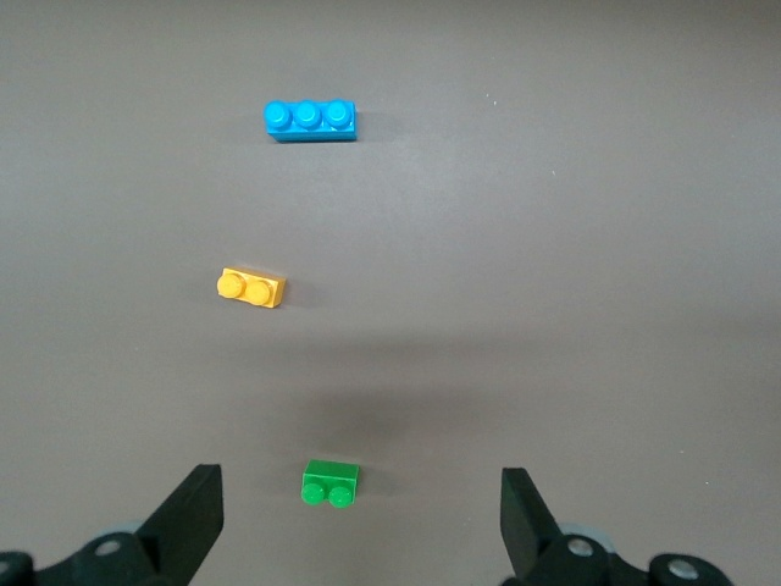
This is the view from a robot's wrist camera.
the on-screen vertical direction for getting the green brick at [330, 481] to the longer blue block at [308, 121] is up
The vertical direction in the image that takes the gripper toward the yellow block at [261, 289] is up.
The correct sideways move for the gripper to line up with the green brick at [330, 481] is to the left.
Best lateral move for the gripper to line up with the yellow block at [261, 289]: left.
Compared with the longer blue block at [308, 121], the jaws are further to the right in the image.
